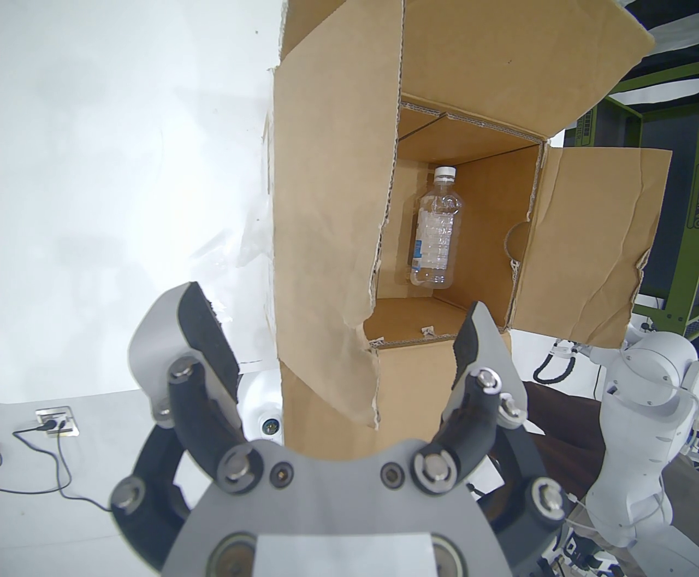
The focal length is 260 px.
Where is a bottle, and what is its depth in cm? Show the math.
Location: (433, 230)
Opposite edges: (428, 288), (444, 166)
Size in pixels = √((444 - 428)² + (288 - 166)²) = 123 px
True size ≈ 18.6 cm
Distance from the camera = focal length · true size / size in pixels = 260 · 18.6 / 123 = 39.3 cm
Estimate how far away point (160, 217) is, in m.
0.317
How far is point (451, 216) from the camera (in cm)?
39.0
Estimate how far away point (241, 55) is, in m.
0.303
